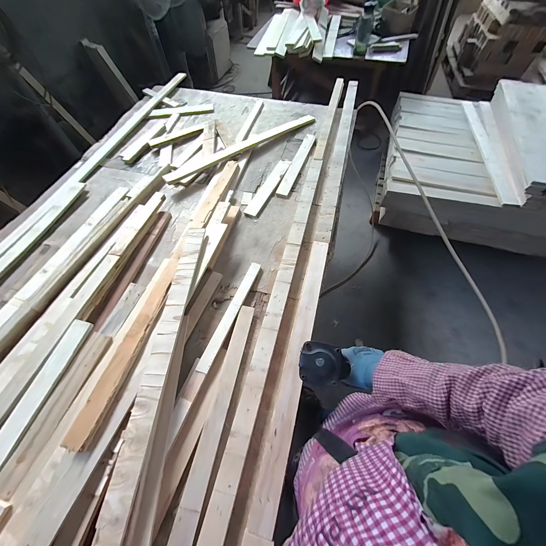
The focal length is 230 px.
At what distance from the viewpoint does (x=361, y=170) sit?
2022 mm

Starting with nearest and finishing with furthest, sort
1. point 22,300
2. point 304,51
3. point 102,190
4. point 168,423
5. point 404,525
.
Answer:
point 404,525 → point 168,423 → point 22,300 → point 102,190 → point 304,51

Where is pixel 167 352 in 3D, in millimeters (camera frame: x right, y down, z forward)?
(-264, 200, 576)

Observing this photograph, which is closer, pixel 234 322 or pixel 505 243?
pixel 234 322

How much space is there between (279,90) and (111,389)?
8.325ft

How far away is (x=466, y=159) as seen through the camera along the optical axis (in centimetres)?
135.6

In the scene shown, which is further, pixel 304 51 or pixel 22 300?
pixel 304 51

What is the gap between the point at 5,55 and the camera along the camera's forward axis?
139.8 centimetres

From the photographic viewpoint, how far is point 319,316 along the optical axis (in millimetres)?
1320

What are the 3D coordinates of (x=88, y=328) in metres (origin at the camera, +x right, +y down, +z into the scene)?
(-0.517, 0.157, 0.647)

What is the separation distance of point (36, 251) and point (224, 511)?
1.03 m

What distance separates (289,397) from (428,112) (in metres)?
2.03

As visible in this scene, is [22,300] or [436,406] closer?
[436,406]

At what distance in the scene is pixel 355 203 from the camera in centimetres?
160.7

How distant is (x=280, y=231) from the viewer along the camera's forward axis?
0.88 metres

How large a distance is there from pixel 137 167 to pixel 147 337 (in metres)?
0.88

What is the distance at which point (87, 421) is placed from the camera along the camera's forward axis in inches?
19.44

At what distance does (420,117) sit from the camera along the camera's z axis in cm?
157.5

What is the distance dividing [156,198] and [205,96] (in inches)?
33.70

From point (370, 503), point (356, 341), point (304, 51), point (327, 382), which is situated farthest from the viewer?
point (304, 51)

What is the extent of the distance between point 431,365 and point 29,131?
8.310 ft

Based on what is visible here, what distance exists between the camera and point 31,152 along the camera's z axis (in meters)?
1.60

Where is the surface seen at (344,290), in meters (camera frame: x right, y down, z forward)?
(0.440, 0.105, 1.410)
